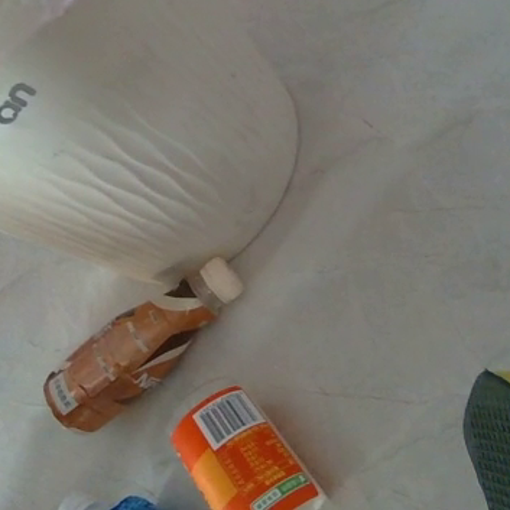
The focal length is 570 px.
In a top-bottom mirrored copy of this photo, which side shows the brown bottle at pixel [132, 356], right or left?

left

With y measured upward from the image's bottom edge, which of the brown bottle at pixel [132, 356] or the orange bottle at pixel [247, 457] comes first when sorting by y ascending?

the orange bottle

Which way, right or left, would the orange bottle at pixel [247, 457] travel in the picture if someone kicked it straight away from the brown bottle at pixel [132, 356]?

right

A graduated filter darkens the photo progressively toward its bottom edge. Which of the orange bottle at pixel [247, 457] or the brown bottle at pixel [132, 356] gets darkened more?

the orange bottle

